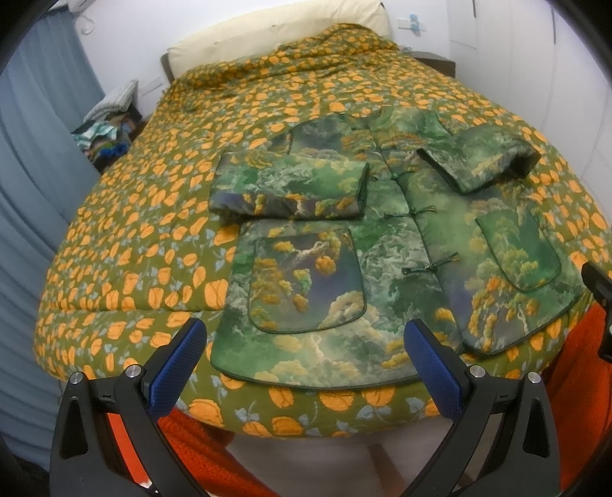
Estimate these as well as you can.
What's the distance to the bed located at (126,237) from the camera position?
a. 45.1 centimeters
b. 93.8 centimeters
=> a
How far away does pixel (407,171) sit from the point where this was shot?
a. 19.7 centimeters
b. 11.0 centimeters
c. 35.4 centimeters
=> c
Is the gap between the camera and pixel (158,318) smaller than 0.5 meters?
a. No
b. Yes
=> b
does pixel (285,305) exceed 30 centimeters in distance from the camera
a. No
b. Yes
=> a
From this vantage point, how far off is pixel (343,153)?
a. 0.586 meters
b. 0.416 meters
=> b
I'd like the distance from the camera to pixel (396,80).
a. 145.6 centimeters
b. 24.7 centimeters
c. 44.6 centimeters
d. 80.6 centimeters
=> d
